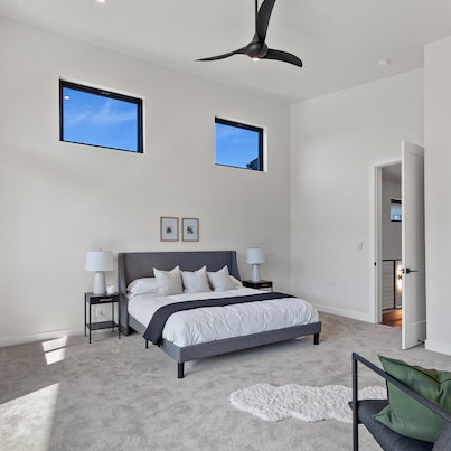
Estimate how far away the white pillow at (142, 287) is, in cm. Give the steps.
Edges: (127, 288), (157, 285)
Actual size ≈ 40.0 cm
Size in pixels = √((157 - 127)² + (288 - 285)²) = 30 px
Focal length ≈ 350 px
Distance from the camera = focal length · actual size / size in pixels = 350 · 40.0 / 30 = 466.7 cm
